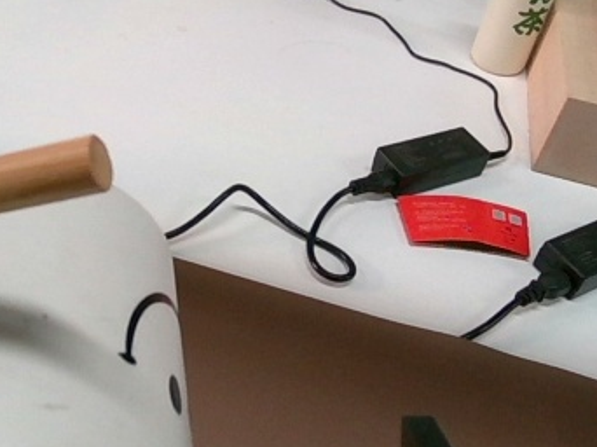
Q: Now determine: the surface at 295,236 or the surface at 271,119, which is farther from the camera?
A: surface at 271,119
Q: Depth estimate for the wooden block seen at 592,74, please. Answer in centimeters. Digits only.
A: 68.1
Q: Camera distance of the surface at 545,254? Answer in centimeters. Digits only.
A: 59.3
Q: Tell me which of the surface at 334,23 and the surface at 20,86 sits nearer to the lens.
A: surface at 20,86
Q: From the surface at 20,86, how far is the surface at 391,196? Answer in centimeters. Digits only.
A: 38.9
